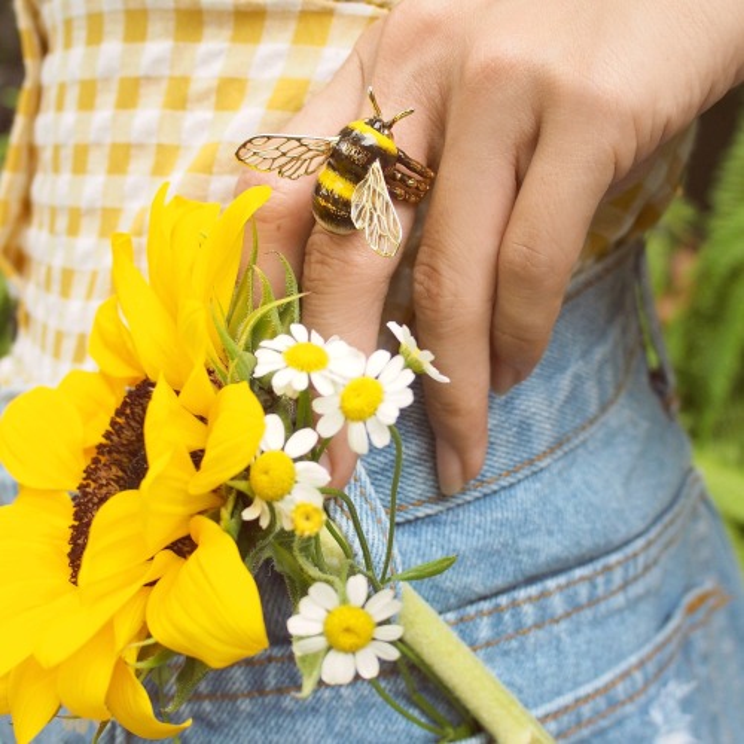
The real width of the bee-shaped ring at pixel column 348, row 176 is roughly 36 millimeters.
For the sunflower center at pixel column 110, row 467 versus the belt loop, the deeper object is the belt loop.
